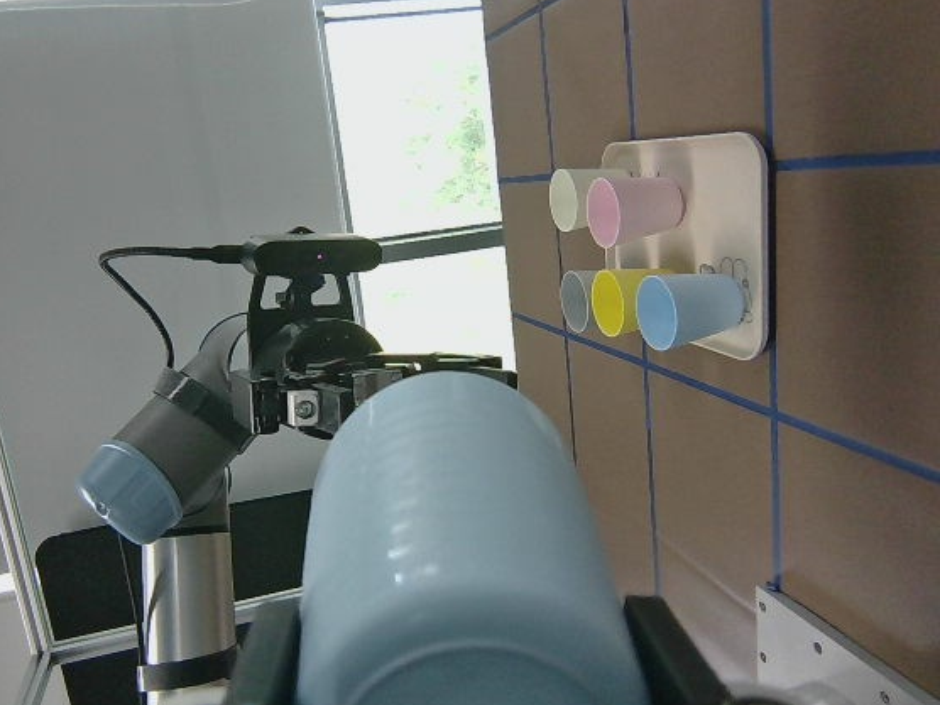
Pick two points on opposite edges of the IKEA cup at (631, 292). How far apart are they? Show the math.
True span ≈ 6.8 cm
Endpoints: (631, 269), (631, 330)
Span in pixels = 330 - 269 = 61 px
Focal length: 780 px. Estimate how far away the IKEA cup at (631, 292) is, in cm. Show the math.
Depth = focal length · true span / span in pixels = 780 · 6.8 / 61 = 87.0 cm
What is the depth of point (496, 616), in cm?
10.9
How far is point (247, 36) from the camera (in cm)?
231.5
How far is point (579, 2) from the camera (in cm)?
99.9
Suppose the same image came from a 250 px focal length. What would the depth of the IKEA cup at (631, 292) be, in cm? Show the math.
Depth = focal length · true span / span in pixels = 250 · 6.8 / 61 = 27.9 cm
